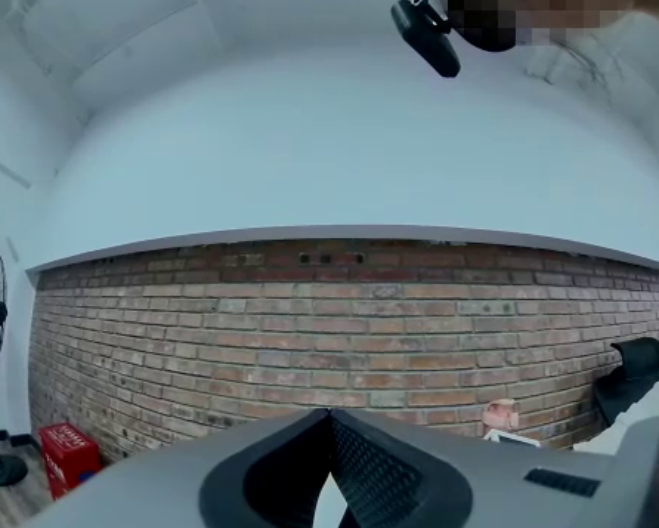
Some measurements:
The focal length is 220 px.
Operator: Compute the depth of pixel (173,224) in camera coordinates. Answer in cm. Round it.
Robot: 79cm
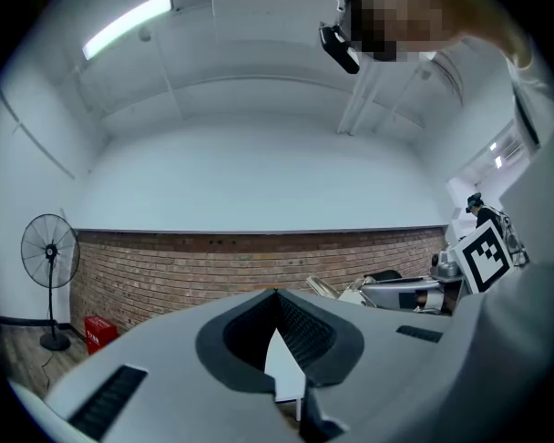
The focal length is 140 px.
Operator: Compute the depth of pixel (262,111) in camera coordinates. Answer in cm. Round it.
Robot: 171cm
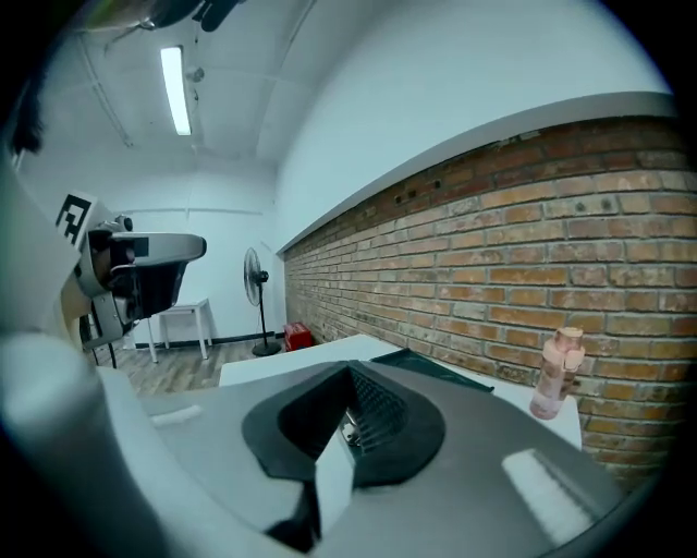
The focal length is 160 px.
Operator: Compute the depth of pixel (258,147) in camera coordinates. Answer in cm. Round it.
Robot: 219cm
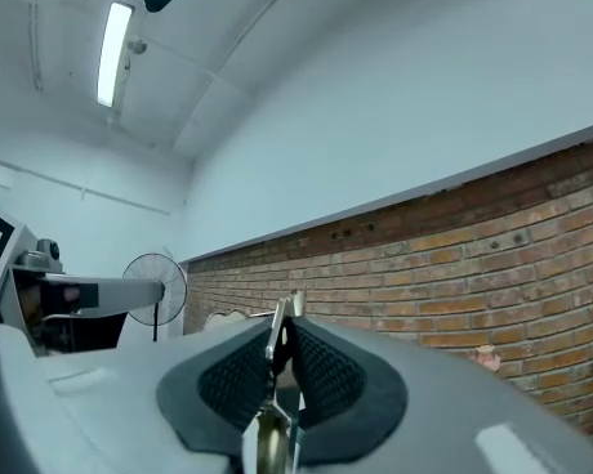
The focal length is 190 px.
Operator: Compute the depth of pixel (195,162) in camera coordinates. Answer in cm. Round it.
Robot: 307cm
